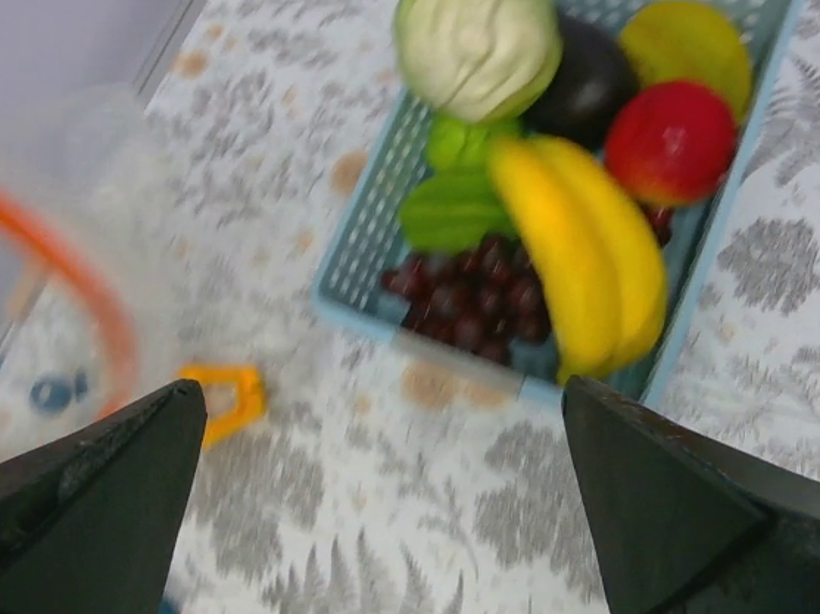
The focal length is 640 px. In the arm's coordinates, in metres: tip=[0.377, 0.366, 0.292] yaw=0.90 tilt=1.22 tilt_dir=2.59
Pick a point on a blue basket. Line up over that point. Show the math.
Blue basket: pixel (367, 256)
Spot straight below the gripper: (533, 479)
Error right in the picture ~ -0.094 m
Error up in the picture ~ 0.145 m
Picture right, in the arm's axes = (cos(yaw), sin(yaw)) = (cos(0.90), sin(0.90)) = (0.622, 0.783)
Picture up, in the arm's axes = (-sin(yaw), cos(yaw)) = (-0.783, 0.622)
Move = error right * picture right + error up * picture up = -0.094 * (0.622, 0.783) + 0.145 * (-0.783, 0.622) = (-0.172, 0.017) m
Goal = tip + move = (0.377, 0.366) + (-0.172, 0.017) = (0.205, 0.383) m
Length of the move = sqrt((-0.172)**2 + 0.017**2) = 0.173 m
Lined up to begin with (within 0.02 m)? 0.173 >= 0.02, so no
